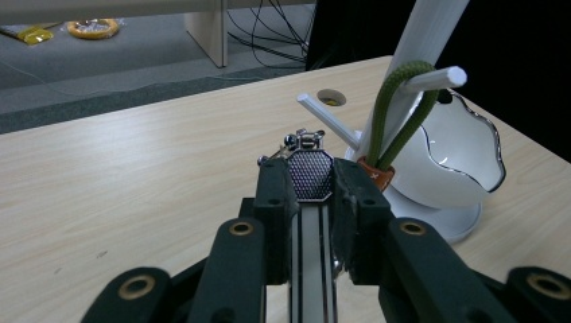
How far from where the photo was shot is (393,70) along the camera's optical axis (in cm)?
13.9

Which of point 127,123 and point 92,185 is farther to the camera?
point 127,123

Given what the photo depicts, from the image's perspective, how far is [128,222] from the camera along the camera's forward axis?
0.910 ft

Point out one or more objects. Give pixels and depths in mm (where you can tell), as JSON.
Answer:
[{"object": "table", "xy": [135, 167], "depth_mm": 325}, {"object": "flat metal key fob", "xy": [309, 176]}, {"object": "white stand", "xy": [424, 41], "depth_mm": 131}, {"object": "green cord", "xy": [380, 111]}]

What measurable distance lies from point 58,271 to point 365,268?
26.9 cm

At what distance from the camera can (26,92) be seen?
1353 mm

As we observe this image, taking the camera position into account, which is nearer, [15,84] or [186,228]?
[186,228]

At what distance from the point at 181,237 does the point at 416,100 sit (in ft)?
0.760

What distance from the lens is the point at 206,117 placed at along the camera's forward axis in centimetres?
40.3

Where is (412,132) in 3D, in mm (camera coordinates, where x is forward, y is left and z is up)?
(157, -69, 16)

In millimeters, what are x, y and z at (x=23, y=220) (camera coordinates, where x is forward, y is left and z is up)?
(264, 238, -53)

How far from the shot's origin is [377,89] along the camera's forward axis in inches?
20.82

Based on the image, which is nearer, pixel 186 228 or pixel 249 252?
pixel 249 252

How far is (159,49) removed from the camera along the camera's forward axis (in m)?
1.802

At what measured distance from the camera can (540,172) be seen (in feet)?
1.399

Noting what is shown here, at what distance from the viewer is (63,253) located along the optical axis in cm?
24.8

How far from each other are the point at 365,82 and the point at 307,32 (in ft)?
5.458

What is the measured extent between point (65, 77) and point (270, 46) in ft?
3.936
